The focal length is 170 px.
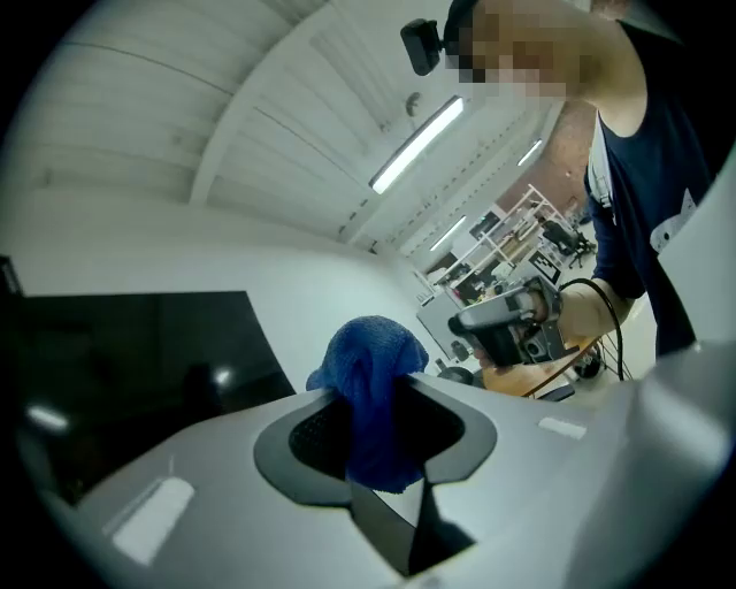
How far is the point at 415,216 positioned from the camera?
3.09 metres

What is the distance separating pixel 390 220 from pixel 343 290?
178.8 cm

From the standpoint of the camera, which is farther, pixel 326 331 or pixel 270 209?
pixel 270 209

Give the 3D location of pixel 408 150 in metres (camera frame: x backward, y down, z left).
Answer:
(-1.181, -1.154, -0.311)

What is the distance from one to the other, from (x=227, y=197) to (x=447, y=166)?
2957 mm

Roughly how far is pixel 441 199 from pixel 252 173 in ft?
10.01

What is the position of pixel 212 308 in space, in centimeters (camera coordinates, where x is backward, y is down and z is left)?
(-24.3, 3.3, 28.1)

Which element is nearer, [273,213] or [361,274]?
[273,213]

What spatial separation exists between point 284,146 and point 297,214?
2.258ft

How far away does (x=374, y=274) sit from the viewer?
2.23 meters

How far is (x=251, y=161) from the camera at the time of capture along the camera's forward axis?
36.33 inches

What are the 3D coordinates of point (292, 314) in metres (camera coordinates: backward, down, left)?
(-0.903, 0.134, 0.430)

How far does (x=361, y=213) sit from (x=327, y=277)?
1.14m

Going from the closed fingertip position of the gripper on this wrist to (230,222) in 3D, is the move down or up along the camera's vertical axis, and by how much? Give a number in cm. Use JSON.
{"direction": "up", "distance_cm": 51.7}

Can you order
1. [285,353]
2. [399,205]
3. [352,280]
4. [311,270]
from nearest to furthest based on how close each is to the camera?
1. [285,353]
2. [311,270]
3. [352,280]
4. [399,205]

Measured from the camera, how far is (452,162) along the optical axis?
2.27 m

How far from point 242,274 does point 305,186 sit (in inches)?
41.27

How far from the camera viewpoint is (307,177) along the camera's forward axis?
1.33 metres

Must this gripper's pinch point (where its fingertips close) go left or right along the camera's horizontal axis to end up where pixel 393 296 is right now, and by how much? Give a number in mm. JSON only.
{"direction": "right", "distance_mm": 283}

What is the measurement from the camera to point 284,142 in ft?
3.13

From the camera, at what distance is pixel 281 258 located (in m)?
1.13

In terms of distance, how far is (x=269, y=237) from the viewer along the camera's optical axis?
1.19m

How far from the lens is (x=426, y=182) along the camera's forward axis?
7.757ft

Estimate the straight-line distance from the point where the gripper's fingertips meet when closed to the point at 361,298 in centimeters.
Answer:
146.3

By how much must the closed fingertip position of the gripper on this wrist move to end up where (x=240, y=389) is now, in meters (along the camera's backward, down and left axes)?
(-0.094, 0.096, 0.203)

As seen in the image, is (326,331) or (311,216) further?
(311,216)

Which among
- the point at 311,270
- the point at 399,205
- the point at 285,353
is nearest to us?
the point at 285,353
